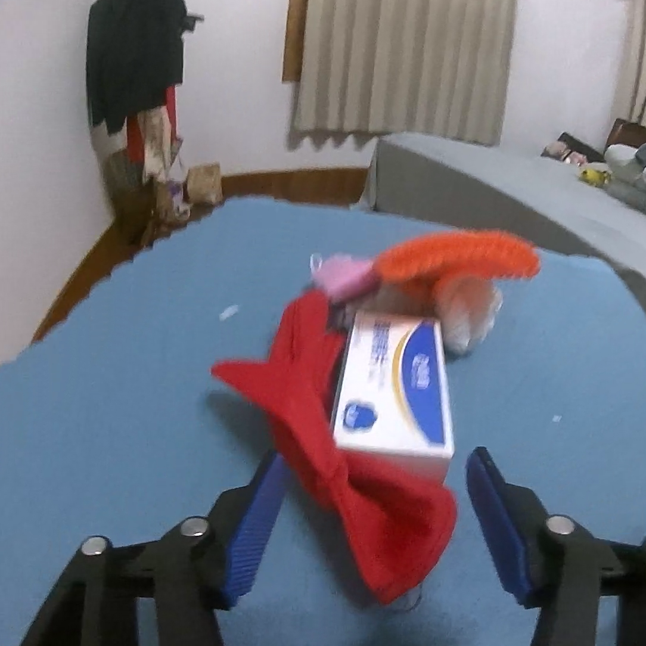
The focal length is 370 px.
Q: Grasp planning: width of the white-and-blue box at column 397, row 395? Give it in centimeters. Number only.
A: 5.4
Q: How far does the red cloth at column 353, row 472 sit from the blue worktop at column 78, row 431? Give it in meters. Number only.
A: 0.171
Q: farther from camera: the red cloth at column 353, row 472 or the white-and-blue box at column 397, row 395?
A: white-and-blue box
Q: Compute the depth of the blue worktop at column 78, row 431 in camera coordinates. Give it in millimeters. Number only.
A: 164
